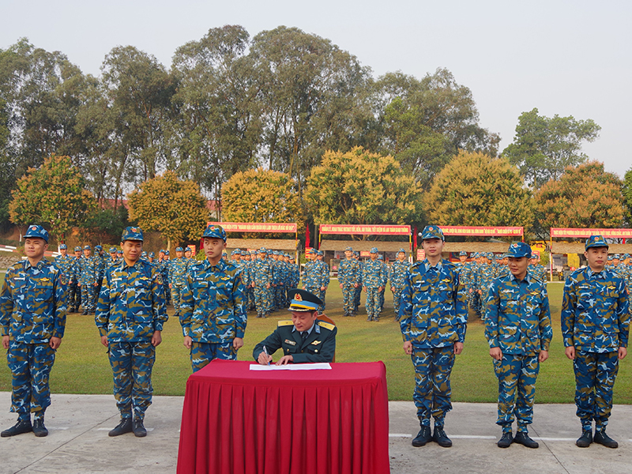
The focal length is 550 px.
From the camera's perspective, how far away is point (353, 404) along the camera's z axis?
354 cm

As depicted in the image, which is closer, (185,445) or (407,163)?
(185,445)

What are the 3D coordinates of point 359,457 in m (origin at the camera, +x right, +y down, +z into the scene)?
(0.27, 1.40, 3.48)

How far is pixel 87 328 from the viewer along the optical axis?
12609mm

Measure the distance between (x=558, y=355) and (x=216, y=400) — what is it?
303 inches

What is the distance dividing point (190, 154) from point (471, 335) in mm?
36691

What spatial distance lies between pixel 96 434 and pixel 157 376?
2567 millimetres

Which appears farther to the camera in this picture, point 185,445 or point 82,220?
point 82,220

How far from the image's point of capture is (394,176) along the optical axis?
41.3 m

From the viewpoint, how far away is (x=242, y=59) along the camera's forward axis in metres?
46.3

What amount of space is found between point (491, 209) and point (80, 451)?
127 ft

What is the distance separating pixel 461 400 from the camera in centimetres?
644

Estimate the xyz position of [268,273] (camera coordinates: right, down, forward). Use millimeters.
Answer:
(-1334, 1042, 15547)

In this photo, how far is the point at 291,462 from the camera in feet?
11.6

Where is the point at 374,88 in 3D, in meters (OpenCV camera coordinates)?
(5.25, -13.28, 48.84)

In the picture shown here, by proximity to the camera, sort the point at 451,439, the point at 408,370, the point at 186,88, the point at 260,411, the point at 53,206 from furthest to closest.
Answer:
the point at 186,88 → the point at 53,206 → the point at 408,370 → the point at 451,439 → the point at 260,411

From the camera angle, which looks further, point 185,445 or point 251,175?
point 251,175

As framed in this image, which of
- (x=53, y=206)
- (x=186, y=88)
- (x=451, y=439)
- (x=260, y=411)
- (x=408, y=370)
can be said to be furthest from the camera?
(x=186, y=88)

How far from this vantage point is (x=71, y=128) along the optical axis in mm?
50469

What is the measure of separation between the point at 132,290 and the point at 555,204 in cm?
4213

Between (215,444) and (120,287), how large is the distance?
221 centimetres

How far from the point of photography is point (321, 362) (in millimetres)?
4441

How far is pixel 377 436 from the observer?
348 cm
